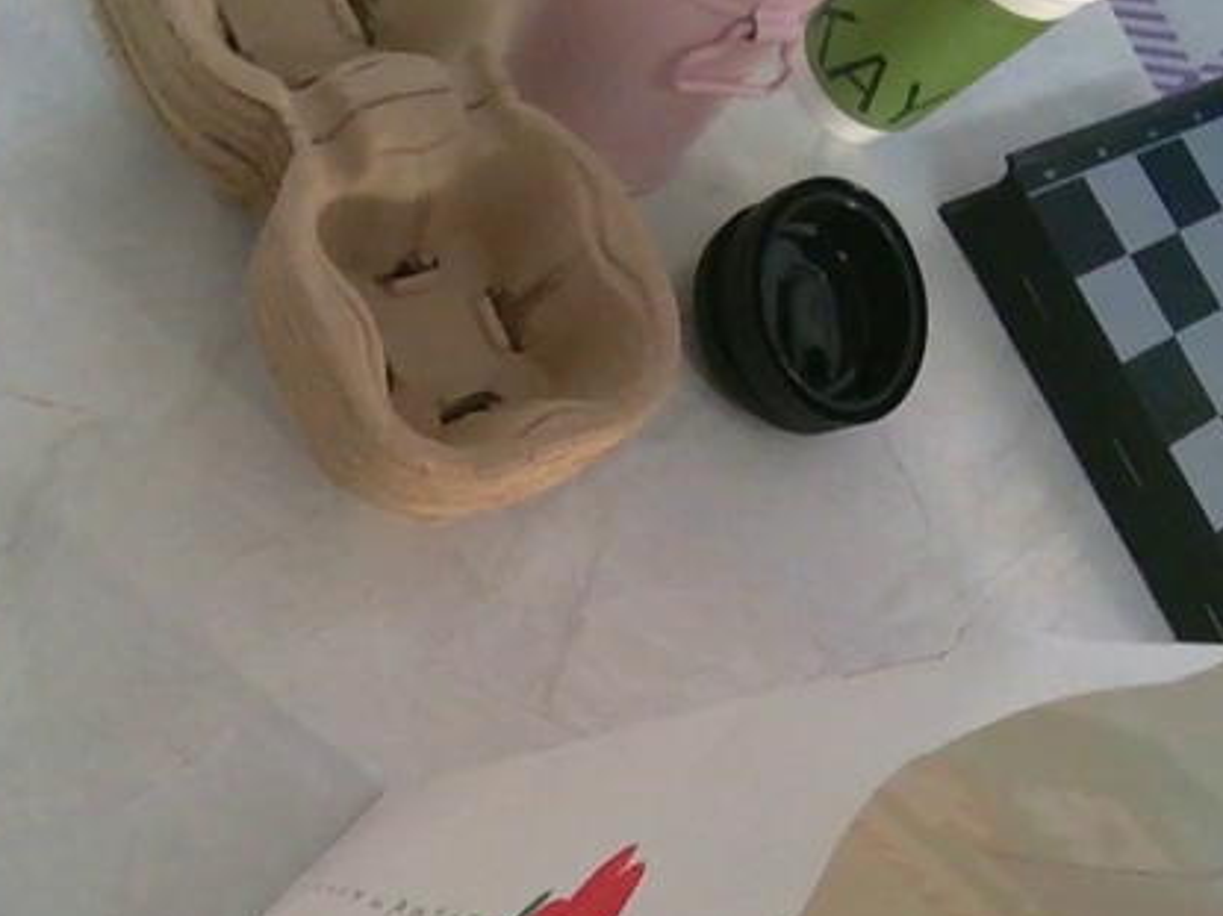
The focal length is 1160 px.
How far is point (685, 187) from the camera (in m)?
0.461
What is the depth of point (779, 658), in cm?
42.3
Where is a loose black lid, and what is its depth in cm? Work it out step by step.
Position in the image: (811, 304)
Opposite edges: (781, 190), (836, 428)
Size in pixels = √((836 - 781)² + (428 - 190)²) = 244 px
Physical size ≈ 8.6 cm
Depth = focal length · physical size / size in pixels = 1160 · 8.6 / 244 = 40.9 cm
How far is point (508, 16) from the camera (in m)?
0.334
